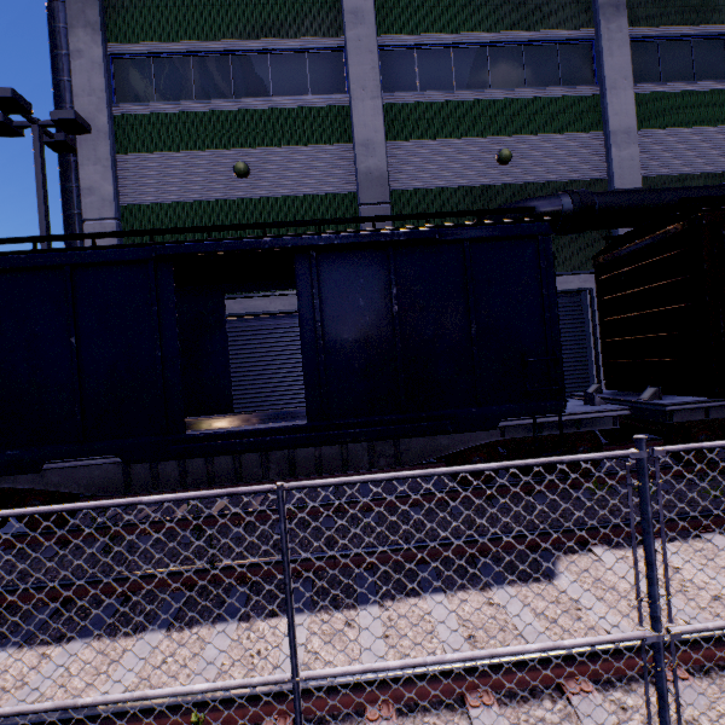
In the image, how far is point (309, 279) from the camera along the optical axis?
6.61m

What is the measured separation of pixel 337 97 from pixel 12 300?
10.3 metres

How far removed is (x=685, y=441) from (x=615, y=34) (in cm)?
1289

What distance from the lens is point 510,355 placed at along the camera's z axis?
6.78 metres

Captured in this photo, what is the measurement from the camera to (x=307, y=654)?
3620mm

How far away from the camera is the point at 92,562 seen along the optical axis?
19.7 ft

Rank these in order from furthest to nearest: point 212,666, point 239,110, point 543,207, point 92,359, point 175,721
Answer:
1. point 239,110
2. point 543,207
3. point 92,359
4. point 212,666
5. point 175,721

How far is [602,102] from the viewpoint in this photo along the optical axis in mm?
12260

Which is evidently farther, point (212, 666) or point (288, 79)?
point (288, 79)

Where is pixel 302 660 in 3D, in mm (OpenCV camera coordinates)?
(-546, 2735, 3538)

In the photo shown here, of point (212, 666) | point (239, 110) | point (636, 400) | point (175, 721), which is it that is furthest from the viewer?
point (239, 110)

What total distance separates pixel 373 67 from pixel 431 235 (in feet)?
28.1

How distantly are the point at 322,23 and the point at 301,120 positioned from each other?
121 inches

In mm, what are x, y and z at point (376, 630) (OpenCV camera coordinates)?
(142, 2676, 3850)

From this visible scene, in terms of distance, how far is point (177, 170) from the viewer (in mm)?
11560

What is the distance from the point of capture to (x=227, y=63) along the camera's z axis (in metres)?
11.8

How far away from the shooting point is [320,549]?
19.4 feet

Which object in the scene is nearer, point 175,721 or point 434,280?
point 175,721

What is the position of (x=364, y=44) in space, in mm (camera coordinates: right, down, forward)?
(64, -9608, 11717)

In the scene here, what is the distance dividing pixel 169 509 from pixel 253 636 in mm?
5050

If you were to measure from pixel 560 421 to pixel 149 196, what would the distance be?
1239 centimetres

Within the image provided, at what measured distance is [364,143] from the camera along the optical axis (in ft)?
38.3

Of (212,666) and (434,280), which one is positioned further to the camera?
(434,280)
